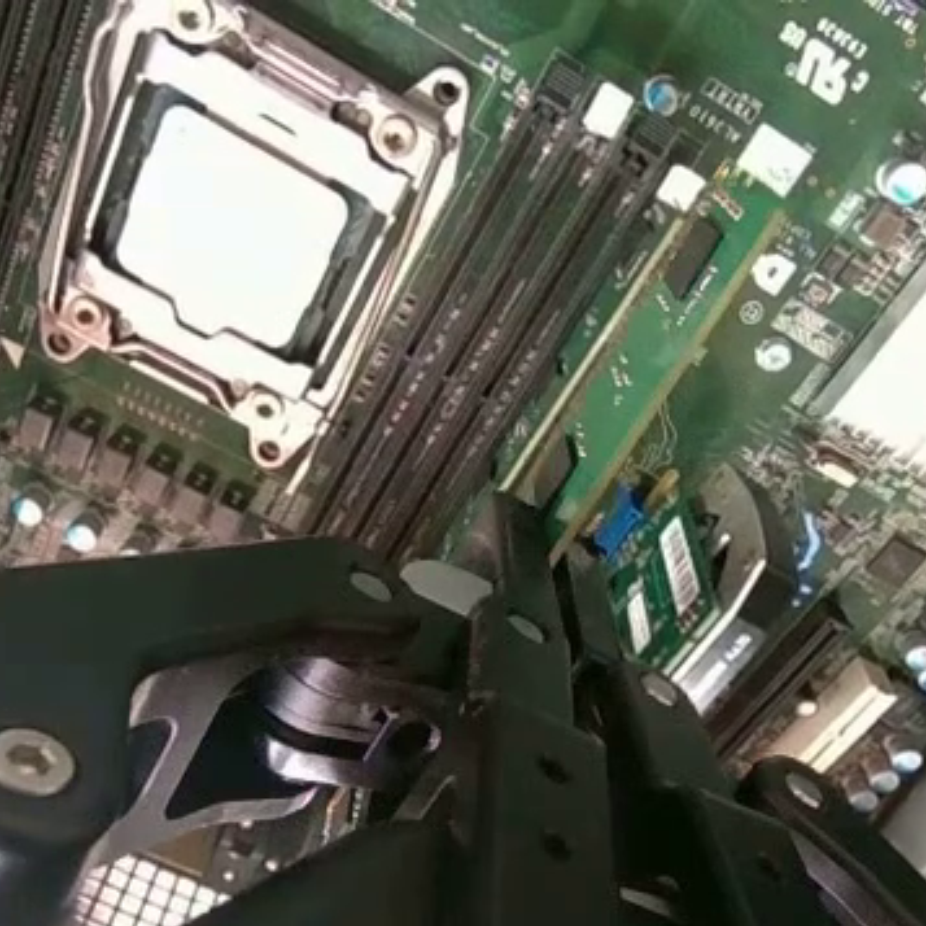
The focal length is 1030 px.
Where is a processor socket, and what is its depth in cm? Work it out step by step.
Position in the image: (250, 195)
Endpoints: (65, 180), (400, 280)
Span in the image = √((400 - 65)² + (280 - 180)²) = 350 px
True span ≈ 7.6 cm
Distance = focal length · true span / span in the image = 1030 · 7.6 / 350 = 22.4 cm
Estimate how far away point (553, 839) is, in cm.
8.6
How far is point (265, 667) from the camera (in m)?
0.113
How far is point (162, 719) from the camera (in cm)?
9.5
